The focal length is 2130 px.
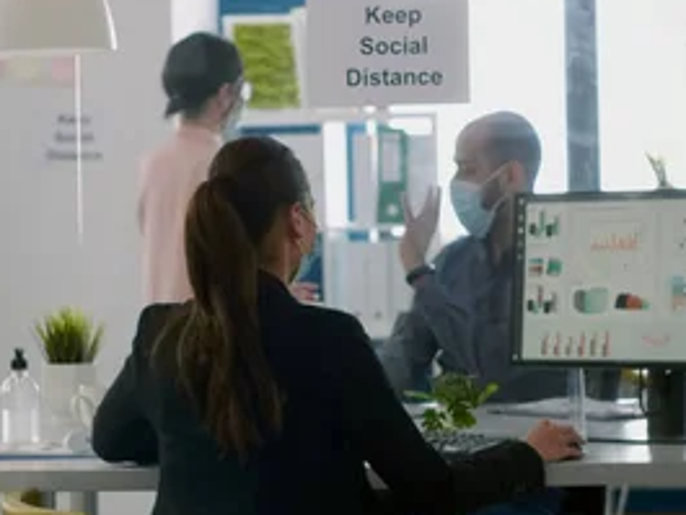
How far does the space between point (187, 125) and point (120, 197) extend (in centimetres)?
150

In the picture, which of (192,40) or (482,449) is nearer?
(482,449)

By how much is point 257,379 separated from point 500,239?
153 cm

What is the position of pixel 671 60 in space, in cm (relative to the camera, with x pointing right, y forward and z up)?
(118, 767, 71)

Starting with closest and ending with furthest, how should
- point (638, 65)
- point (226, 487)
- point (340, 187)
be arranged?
point (226, 487) < point (340, 187) < point (638, 65)

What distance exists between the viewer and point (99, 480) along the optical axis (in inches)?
132

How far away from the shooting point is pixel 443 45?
16.8 ft

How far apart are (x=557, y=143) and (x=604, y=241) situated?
355cm

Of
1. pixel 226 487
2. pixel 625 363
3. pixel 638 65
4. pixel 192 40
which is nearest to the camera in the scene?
pixel 226 487

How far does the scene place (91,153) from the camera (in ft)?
21.2

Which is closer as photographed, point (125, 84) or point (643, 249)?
point (643, 249)

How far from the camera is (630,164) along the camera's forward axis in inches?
303

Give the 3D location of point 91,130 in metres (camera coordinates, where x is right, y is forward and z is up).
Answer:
(-0.76, 6.47, 0.38)

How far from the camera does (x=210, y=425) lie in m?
2.93

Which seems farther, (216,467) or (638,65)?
(638,65)

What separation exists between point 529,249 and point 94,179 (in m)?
3.00

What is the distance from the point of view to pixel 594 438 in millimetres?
3570

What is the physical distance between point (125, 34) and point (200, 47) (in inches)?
64.7

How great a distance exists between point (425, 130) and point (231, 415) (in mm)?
3320

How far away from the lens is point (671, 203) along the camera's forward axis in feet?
11.7

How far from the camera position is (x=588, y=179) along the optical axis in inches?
276

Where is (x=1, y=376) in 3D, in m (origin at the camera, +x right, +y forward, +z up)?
(-1.04, 6.49, -0.36)

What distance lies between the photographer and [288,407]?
293 centimetres
